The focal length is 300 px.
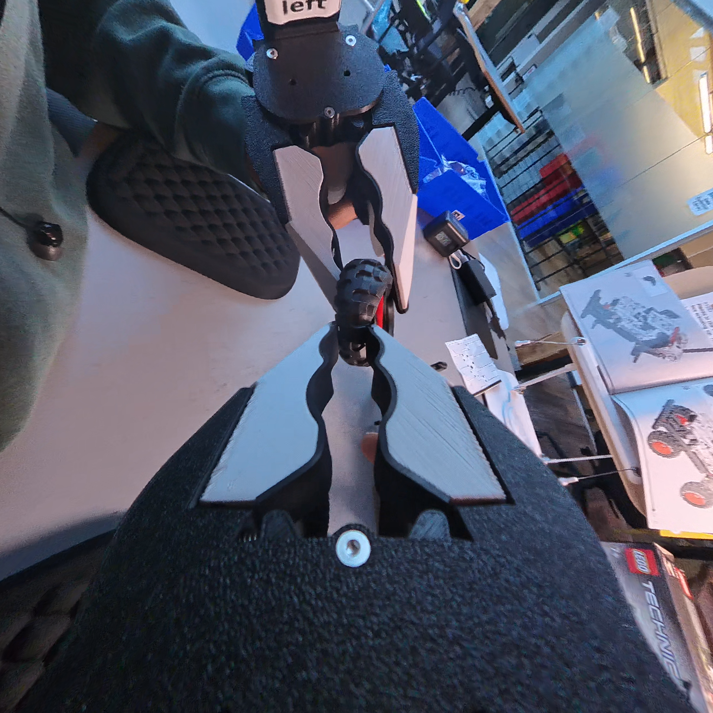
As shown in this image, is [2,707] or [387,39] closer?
[2,707]

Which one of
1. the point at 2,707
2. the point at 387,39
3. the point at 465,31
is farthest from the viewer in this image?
the point at 465,31

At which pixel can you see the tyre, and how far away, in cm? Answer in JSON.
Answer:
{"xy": [362, 297], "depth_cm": 13.6}

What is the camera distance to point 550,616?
4.4cm

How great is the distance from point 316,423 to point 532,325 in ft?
12.486

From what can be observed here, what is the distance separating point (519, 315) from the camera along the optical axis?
3151 millimetres

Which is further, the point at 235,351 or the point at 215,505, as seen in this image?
the point at 235,351

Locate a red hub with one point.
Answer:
(381, 308)

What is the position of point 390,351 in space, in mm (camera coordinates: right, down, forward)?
(13, -2, 112)

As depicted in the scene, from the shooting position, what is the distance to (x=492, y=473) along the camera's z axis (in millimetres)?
69

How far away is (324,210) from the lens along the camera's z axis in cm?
17.2

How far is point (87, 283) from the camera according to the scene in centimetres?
21.9

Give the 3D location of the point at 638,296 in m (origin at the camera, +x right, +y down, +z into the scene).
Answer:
(0.434, -0.092, 0.460)

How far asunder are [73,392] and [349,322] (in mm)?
191

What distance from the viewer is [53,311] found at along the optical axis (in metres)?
0.175

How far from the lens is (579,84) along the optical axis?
13.573 ft

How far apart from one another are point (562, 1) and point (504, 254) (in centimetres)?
423.0

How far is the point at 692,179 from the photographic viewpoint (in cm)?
305.6

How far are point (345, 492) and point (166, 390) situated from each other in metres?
0.183
